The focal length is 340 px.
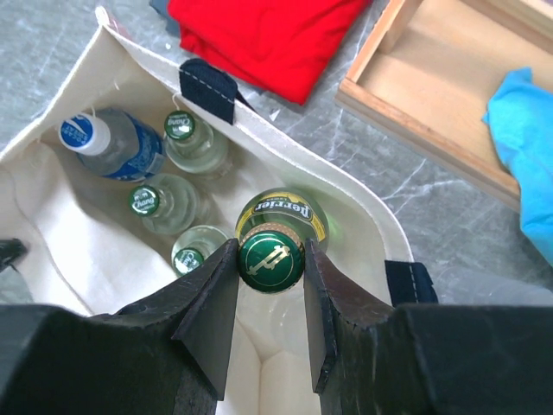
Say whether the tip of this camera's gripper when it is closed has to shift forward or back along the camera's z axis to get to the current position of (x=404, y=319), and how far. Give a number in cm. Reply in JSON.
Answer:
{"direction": "back", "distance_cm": 11.5}

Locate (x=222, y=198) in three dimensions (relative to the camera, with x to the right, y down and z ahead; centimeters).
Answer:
(-8.2, -1.0, 45.9)

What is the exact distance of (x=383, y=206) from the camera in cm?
21.2

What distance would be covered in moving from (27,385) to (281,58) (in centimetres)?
44.8

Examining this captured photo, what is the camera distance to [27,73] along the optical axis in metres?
0.463

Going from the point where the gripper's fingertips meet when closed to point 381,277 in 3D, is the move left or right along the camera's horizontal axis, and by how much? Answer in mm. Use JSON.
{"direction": "right", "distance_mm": 74}

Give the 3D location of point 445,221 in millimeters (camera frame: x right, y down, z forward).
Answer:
(225, 23, 469)

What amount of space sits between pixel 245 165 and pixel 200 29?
18.0 centimetres

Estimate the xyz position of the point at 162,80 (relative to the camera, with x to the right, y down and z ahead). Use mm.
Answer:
(-77, -80, 216)

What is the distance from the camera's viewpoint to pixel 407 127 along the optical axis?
42.2 cm

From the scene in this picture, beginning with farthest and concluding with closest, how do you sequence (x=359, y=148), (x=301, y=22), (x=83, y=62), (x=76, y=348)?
(x=359, y=148) → (x=301, y=22) → (x=83, y=62) → (x=76, y=348)

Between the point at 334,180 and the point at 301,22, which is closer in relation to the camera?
the point at 334,180

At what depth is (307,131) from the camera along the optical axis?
47.0cm

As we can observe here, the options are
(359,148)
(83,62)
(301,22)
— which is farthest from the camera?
(359,148)

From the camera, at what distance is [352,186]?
0.218 meters

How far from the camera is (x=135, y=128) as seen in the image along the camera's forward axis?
0.977 ft

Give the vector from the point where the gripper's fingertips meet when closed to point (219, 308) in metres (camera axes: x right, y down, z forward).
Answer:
(-0.009, 0.005, -0.073)

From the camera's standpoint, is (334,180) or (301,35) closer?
(334,180)

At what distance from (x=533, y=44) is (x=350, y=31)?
259 millimetres

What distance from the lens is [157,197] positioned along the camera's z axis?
0.293 metres

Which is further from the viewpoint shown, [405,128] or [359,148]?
[359,148]

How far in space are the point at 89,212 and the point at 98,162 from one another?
0.141 ft

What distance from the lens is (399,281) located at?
0.216 m

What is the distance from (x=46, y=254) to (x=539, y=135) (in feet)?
1.869

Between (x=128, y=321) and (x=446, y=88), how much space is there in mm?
530

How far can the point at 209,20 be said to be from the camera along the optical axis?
423 millimetres

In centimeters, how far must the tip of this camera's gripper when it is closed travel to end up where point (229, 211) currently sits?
31.7
